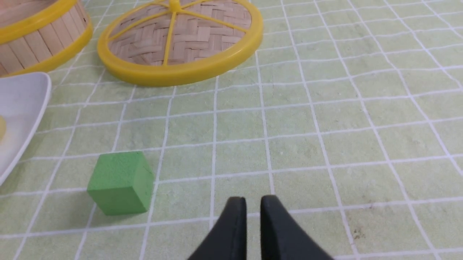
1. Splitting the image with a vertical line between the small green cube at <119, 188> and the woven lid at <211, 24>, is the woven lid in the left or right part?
Right.
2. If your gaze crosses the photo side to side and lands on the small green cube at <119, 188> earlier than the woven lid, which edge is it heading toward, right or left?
Right.
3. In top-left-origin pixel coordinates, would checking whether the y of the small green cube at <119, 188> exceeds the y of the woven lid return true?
Yes.
